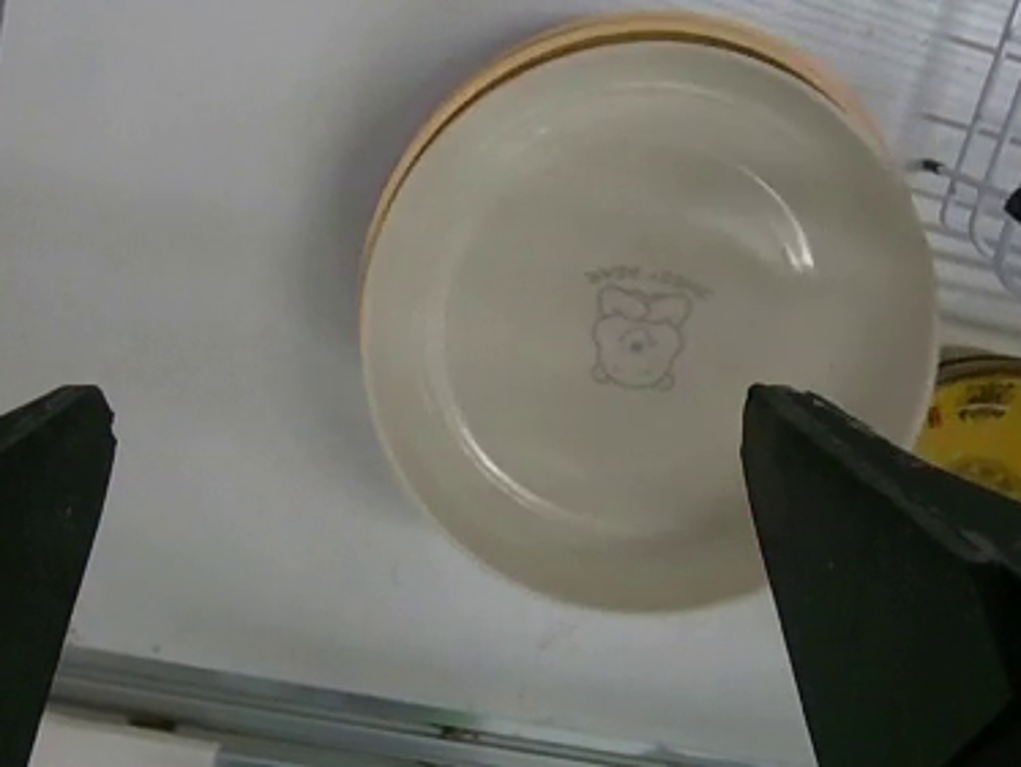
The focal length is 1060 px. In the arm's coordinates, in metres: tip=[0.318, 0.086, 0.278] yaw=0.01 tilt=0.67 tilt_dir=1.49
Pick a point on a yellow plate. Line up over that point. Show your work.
Yellow plate: pixel (1019, 427)
Spot straight below the gripper: (393, 188)
Offset right in the picture ≈ 0.257 m
Offset up in the picture ≈ -0.107 m
Picture right, in the arm's axes = (cos(yaw), sin(yaw)) = (cos(0.01), sin(0.01)) = (1.000, 0.010)
Picture up, in the arm's axes = (-sin(yaw), cos(yaw)) = (-0.010, 1.000)
Move = offset right · picture right + offset up · picture up = 0.257 · (1.000, 0.010) + (-0.107) · (-0.010, 1.000) = (0.258, -0.104) m
New position = tip + move = (0.318, 0.086) + (0.258, -0.104) = (0.576, -0.018) m
Length of the move = √(0.258² + (-0.104)²) = 0.278 m
Lined up before moving (within 0.02 m)? 0.278 ≥ 0.02, so no
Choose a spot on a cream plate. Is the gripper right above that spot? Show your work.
Cream plate: pixel (645, 233)
Spot straight below the gripper: (393, 188)
Offset right in the picture ≈ 0.094 m
Offset up in the picture ≈ -0.021 m
Picture right, in the arm's axes = (cos(yaw), sin(yaw)) = (cos(0.01), sin(0.01)) = (1.000, 0.010)
Picture up, in the arm's axes = (-sin(yaw), cos(yaw)) = (-0.010, 1.000)
Move = offset right · picture right + offset up · picture up = 0.094 · (1.000, 0.010) + (-0.021) · (-0.010, 1.000) = (0.094, -0.020) m
New position = tip + move = (0.318, 0.086) + (0.094, -0.020) = (0.412, 0.066) m
Length of the move = √(0.094² + (-0.020)²) = 0.096 m
Lined up (within 0.02 m)? 0.096 ≥ 0.02, so no
